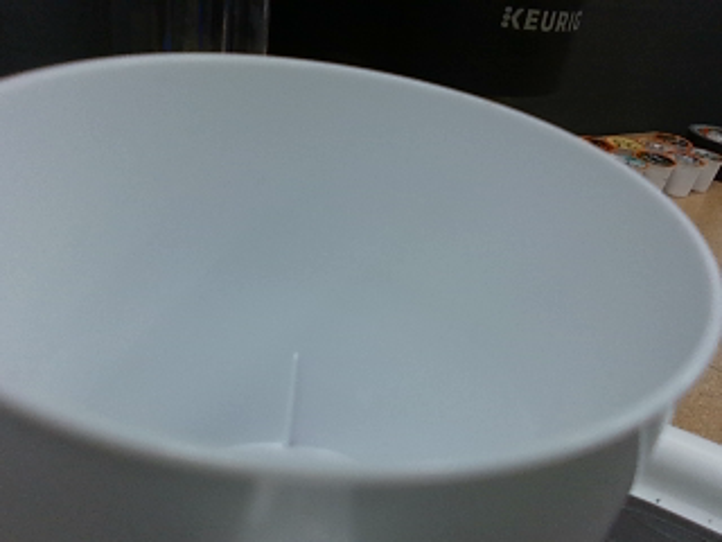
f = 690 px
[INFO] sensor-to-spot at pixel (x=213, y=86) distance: 9.0 cm.
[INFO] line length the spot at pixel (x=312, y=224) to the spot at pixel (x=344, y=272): 1.0 cm.
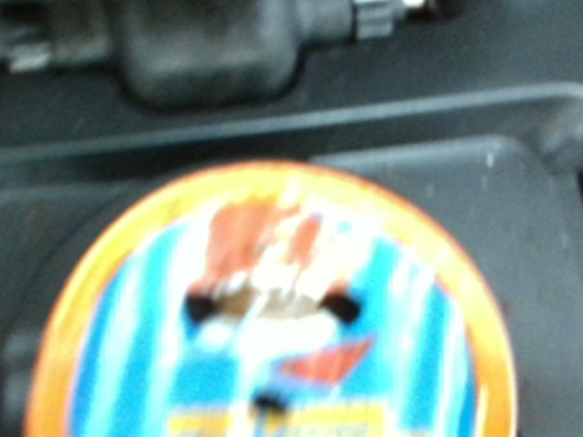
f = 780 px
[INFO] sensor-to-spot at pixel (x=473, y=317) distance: 8.4 cm.
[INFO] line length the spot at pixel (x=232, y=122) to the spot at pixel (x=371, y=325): 3.1 cm.
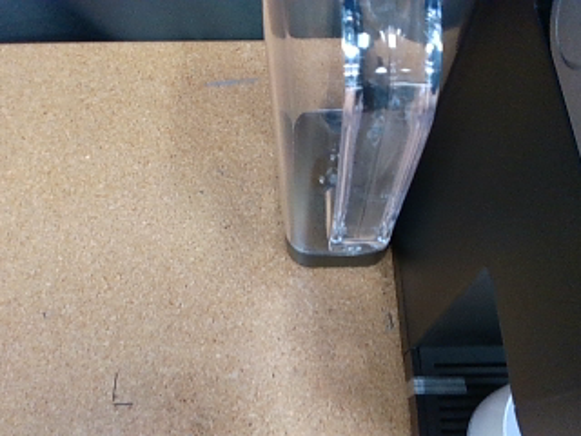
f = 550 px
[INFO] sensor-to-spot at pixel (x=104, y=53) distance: 49.7 cm.
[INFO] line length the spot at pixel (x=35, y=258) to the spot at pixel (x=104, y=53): 19.4 cm.
